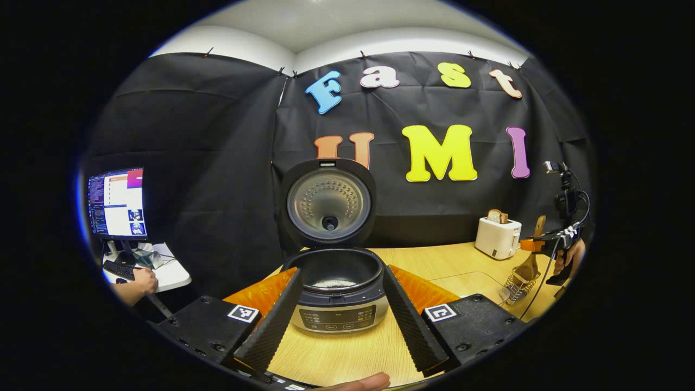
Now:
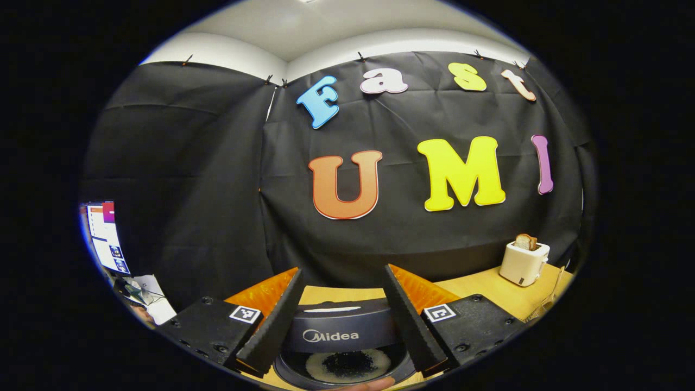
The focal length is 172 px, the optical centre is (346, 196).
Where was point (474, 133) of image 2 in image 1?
[451, 122]
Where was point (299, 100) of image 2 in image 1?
[308, 90]
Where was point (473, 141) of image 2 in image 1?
[449, 128]
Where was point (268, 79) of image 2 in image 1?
[280, 71]
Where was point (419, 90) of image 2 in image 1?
[409, 86]
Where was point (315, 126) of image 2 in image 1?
[320, 112]
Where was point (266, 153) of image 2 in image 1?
[278, 133]
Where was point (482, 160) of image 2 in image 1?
[457, 143]
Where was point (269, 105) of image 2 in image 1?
[281, 92]
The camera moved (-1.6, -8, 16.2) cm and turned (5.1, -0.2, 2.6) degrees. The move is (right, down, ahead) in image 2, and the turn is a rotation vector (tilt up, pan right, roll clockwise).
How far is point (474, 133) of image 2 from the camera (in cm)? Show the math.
In image 1: (451, 122)
Lens distortion: too large to triangulate
Estimated depth ~ 46.4 cm
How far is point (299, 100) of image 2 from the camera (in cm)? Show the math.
In image 1: (308, 90)
Lens distortion: too large to triangulate
Estimated depth ~ 77.6 cm
